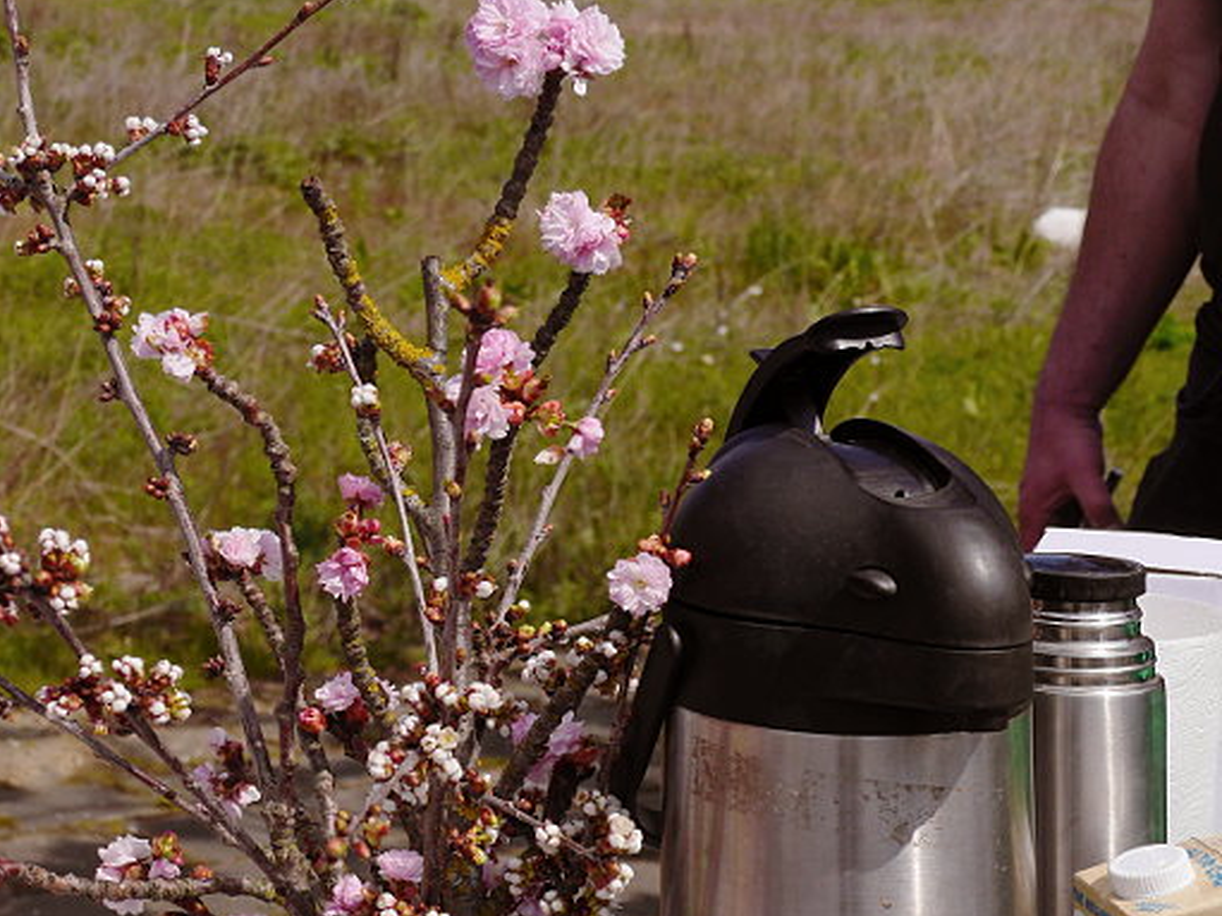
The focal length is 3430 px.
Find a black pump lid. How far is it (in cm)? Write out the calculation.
Pixel: (845, 563)
Edge pixels: (759, 357), (926, 730)
Apparent size = √((926 − 759)² + (730 − 357)²) = 409 px
Physical size ≈ 14.2 cm
Distance = focal length × physical size ÷ apparent size = 3430 × 14.2 ÷ 409 = 119.1 cm
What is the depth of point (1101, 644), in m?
1.337
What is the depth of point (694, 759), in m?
1.227
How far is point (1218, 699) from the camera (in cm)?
144.7
